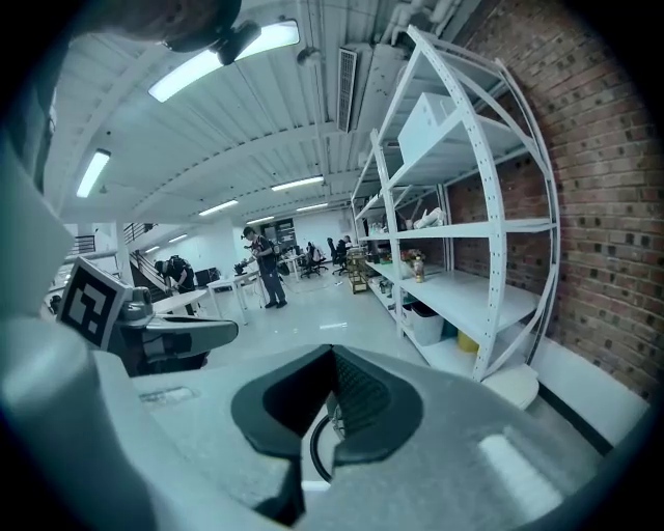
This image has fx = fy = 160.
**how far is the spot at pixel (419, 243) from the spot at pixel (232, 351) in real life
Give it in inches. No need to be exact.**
I'd say 106 inches.

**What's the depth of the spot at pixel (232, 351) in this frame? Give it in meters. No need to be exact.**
The depth is 1.54 meters.

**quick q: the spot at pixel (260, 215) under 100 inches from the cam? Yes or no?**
no

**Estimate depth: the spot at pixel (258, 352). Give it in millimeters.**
1511 millimeters.

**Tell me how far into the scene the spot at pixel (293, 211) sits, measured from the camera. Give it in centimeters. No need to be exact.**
The depth is 473 centimeters.

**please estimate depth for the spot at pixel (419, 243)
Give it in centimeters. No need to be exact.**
Close to 189 centimeters.

